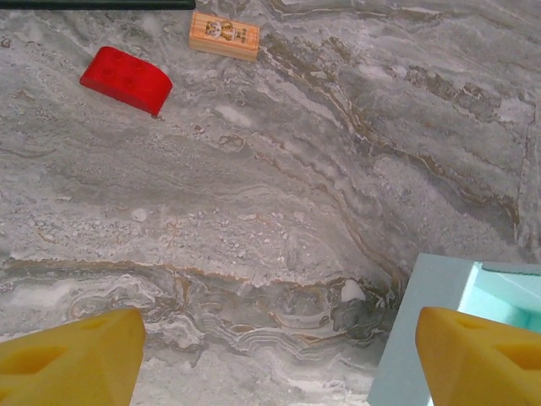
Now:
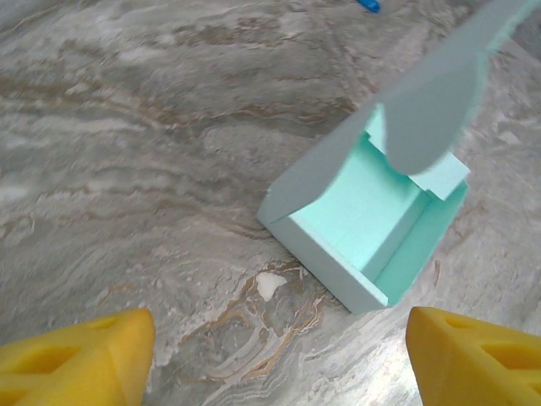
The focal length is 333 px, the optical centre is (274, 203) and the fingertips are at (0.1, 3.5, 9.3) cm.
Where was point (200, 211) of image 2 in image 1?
[341, 209]
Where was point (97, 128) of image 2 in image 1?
[313, 108]
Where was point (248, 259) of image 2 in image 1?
[349, 264]
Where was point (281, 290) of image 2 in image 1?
[356, 302]
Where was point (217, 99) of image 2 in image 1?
[407, 137]
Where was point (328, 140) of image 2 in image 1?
[472, 224]
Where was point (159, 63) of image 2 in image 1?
[383, 85]
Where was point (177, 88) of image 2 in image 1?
[383, 112]
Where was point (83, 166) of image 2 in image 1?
[289, 128]
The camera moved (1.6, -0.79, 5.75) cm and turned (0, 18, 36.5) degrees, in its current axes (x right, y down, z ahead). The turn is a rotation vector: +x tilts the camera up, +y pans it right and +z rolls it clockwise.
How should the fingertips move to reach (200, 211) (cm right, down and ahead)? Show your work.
In image 1: (341, 209)
Lens distortion: small
Corrected for the turn = (341, 209) rotated by (0, -18, -36.5) degrees = (233, 201)
Shift in x = 233 − 200 = 33 px
Pixels from centre = 233 − 274 = -41 px
Depth = (focal length × move right − pixels from centre × move ahead) ÷ shift = (333 × 1.6 − (-41) × 5.75) ÷ 33 = (532.8 − (-235.75)) ÷ 33 = 768.55 ÷ 33 = 23.3 cm
Right of the camera = (x − centre x) × depth ÷ focal length = (200 − 274) × 23.3 ÷ 333 = -5.2 cm
Down from the camera = (y − centre y) × depth ÷ focal length = (211 − 203) × 23.3 ÷ 333 = 0.6 cm
Offset = (right, down, depth) − fingertips = (-5.2, 0.6, 23.3) − (0.1, 3.5, 9.3) = (-5.3, -2.9, 14.0) cm
If I closed now, would that point be between the fingertips? no
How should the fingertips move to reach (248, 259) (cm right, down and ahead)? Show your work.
In image 1: (349, 264)
Lens distortion: small
Corrected for the turn = (349, 264) rotated by (0, -18, -36.5) degrees = (271, 239)
Shift in x = 271 − 248 = 23 px
Pixels from centre = 271 − 274 = -3 px
Depth = (focal length × move right − pixels from centre × move ahead) ÷ shift = (333 × 1.6 − (-3) × 5.75) ÷ 23 = (532.8 − (-17.25)) ÷ 23 = 550.05 ÷ 23 = 23.9 cm
Right of the camera = (x − centre x) × depth ÷ focal length = (248 − 274) × 23.9 ÷ 333 = -1.9 cm
Down from the camera = (y − centre y) × depth ÷ focal length = (259 − 203) × 23.9 ÷ 333 = 4.0 cm
Offset = (right, down, depth) − fingertips = (-1.9, 4.0, 23.9) − (0.1, 3.5, 9.3) = (-2.0, 0.5, 14.6) cm
If I closed now, would that point be between the fingertips? no
